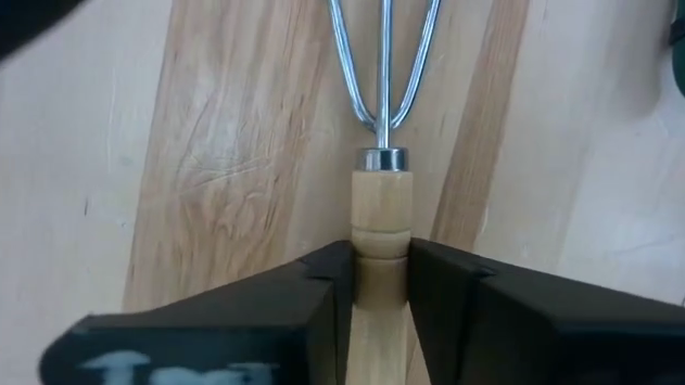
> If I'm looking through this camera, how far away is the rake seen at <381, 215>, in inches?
I'd estimate 3.7 in.
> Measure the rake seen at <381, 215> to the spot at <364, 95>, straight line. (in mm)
Roughly 36 mm in a straight line.
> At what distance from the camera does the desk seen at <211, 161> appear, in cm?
About 10.5 cm from the camera.
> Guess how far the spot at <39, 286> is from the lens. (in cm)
About 10.7 cm.
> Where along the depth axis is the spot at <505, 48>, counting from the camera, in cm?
Roughly 10.4 cm from the viewpoint.
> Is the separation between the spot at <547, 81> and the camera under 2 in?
Nope
